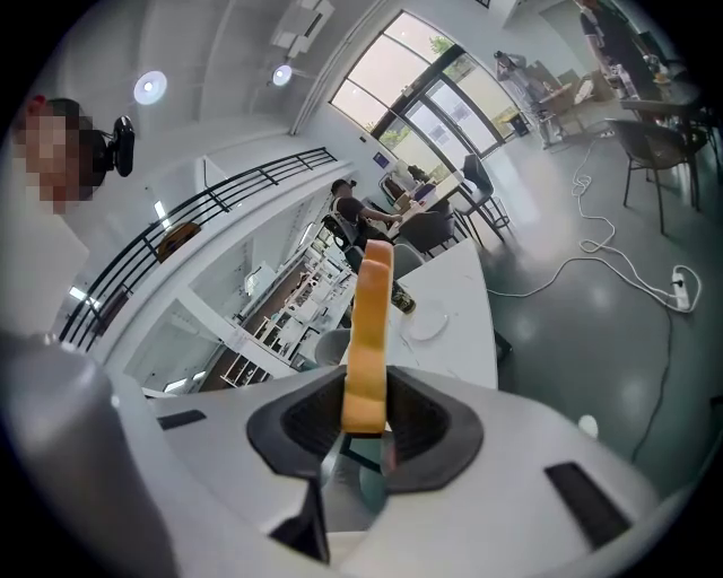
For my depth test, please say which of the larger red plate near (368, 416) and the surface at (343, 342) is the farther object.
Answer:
There isn't a larger red plate in this view.
Do you have the bread in sight? (Y/N)
Answer:
Y.
The surface at (389, 173) or the surface at (306, 412): which one is farther away from the camera?
Answer:
The surface at (389, 173).
